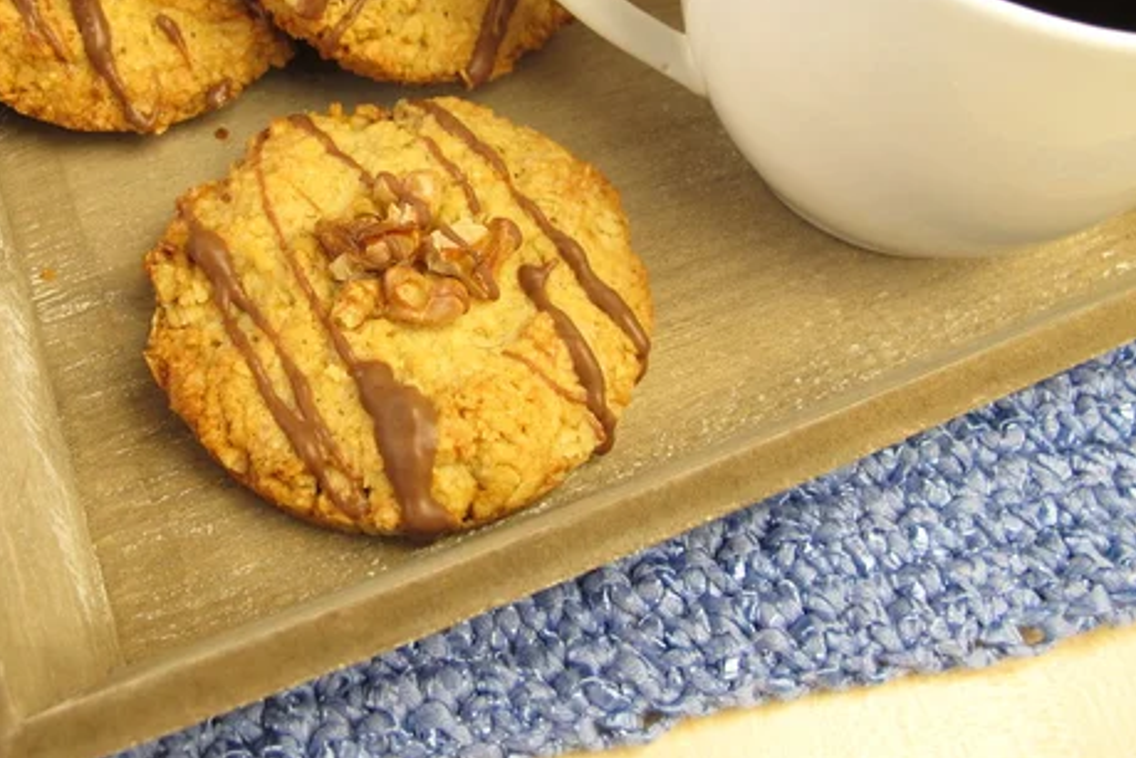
the chopped nut topping at [412, 256] breadth: 1.1 inches.
